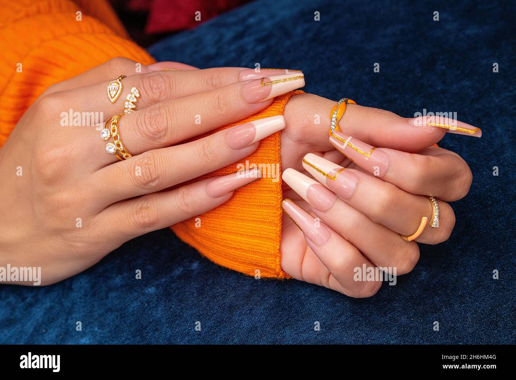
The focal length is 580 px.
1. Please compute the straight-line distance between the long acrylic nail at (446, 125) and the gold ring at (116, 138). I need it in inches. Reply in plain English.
Roughly 5.9 inches.
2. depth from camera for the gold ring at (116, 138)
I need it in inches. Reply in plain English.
Approximately 10.8 inches.
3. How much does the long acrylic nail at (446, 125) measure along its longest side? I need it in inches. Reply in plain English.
I'd say 1.2 inches.
